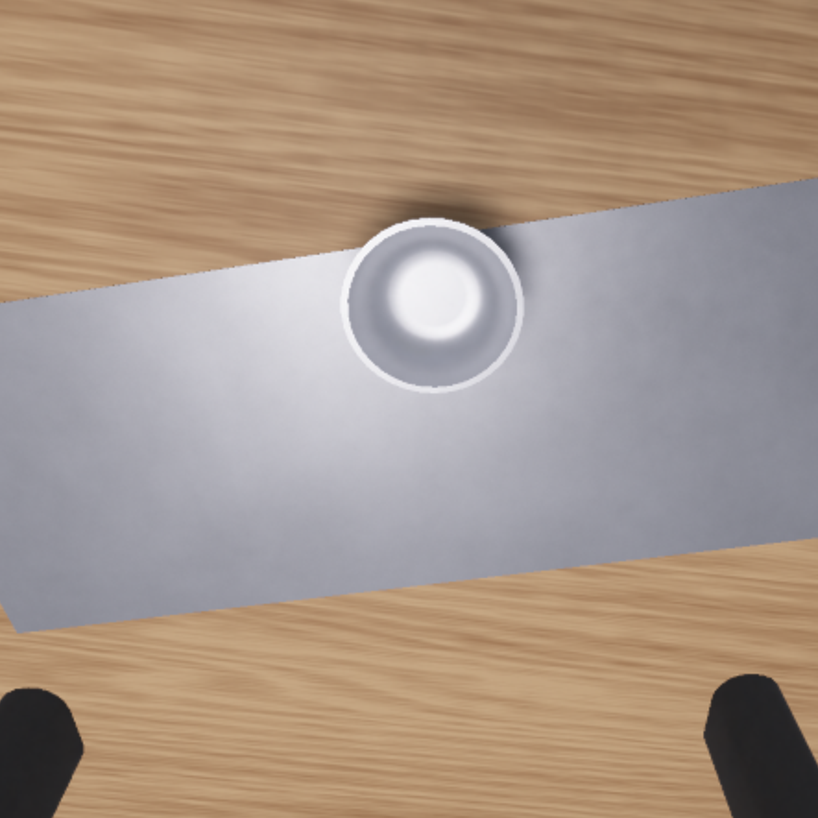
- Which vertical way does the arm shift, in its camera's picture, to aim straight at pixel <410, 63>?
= up
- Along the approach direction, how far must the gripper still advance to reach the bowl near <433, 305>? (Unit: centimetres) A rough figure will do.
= 25
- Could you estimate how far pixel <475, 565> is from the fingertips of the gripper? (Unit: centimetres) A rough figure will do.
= 31
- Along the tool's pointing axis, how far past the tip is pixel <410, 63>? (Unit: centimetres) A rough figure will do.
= 26
